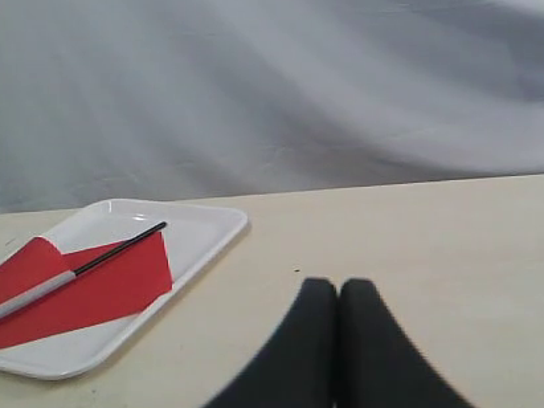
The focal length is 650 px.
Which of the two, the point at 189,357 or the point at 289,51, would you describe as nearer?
the point at 189,357

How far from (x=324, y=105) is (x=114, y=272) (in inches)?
24.55

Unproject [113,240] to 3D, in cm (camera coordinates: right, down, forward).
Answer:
(-16.3, 3.7, 69.3)

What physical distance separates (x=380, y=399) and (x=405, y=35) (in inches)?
42.65

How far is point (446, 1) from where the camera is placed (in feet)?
3.467

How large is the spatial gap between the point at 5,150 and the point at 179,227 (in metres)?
0.693

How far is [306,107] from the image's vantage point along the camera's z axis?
1158mm

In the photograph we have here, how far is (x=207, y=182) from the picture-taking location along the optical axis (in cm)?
123.8

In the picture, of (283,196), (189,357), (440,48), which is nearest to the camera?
(189,357)

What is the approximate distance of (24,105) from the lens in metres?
1.210

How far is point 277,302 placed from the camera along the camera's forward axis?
21.58 inches

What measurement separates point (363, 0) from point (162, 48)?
35.5cm

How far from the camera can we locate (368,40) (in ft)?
3.611

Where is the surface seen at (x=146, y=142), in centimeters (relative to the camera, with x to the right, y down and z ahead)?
(-23.0, -11.4, 121.5)

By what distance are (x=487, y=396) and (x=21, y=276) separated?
43.8cm

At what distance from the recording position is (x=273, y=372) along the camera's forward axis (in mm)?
84

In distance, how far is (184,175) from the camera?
1.236 m

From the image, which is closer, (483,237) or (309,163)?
(483,237)

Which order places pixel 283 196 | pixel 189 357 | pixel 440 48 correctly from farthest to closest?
pixel 440 48 → pixel 283 196 → pixel 189 357

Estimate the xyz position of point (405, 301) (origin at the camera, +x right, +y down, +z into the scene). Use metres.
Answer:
(0.107, 0.078, 0.523)

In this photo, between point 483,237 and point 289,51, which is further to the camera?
point 289,51

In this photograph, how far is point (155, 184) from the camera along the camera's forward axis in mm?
1250

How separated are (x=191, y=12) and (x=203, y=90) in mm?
137
